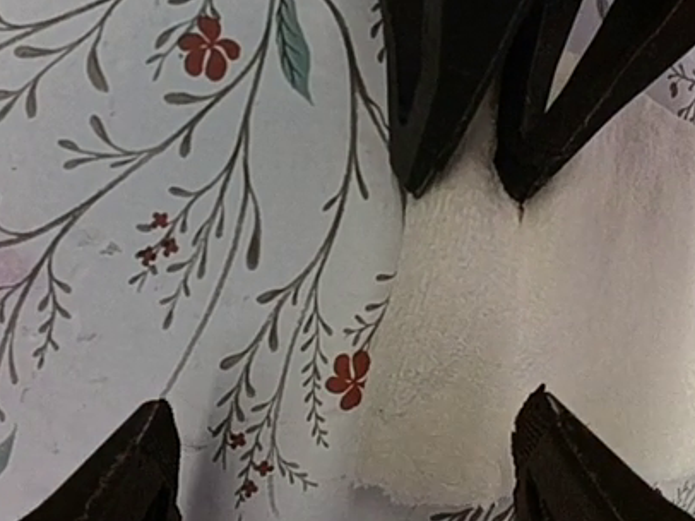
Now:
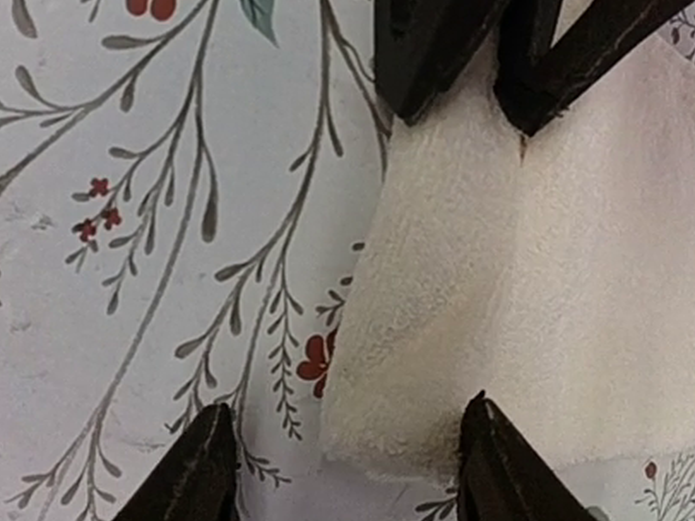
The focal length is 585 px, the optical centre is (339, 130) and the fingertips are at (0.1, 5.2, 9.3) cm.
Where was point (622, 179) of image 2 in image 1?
[615, 232]
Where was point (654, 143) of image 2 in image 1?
[647, 197]
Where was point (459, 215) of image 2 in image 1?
[470, 272]
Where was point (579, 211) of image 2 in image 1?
[575, 264]
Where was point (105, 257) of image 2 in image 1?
[162, 280]
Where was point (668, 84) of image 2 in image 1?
[659, 141]
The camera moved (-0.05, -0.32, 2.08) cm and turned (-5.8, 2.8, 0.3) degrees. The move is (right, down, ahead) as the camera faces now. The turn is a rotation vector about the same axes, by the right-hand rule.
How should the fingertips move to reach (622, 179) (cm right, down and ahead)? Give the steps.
Same point in image 1: (615, 232)
Lens distortion: too large to triangulate
Estimated depth ≈ 14.5 cm
Right of the camera ≈ 7.6 cm
Down from the camera ≈ 1.3 cm
Offset = (right, down, depth) - fingertips = (7.6, 1.3, 14.5) - (0.1, 5.2, 9.3) = (7.5, -3.9, 5.2) cm
Would closing now pinch that exact spot? no
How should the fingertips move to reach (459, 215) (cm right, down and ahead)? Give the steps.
Same point in image 1: (470, 272)
Lens distortion: small
Corrected for the turn = (470, 272) rotated by (5.8, -2.8, -0.3) degrees = (439, 209)
Shift in x = 439 - 459 = -20 px
Pixels from centre = 439 - 339 = 100 px
Depth = (focal length × move right - pixels from centre × move ahead) / shift = (585 × (-0.05) - 100 × 2.08) / (-20) = (-29.25 - 208) / (-20) = -237.25 / (-20) = 11.9 cm
Right of the camera = (x - centre x) × depth / focal length = (459 - 339) × 11.9 / 585 = 2.4 cm
Down from the camera = (y - centre y) × depth / focal length = (215 - 130) × 11.9 / 585 = 1.7 cm
Offset = (right, down, depth) - fingertips = (2.4, 1.7, 11.9) - (0.1, 5.2, 9.3) = (2.3, -3.5, 2.6) cm
Would closing now pinch that exact spot? no
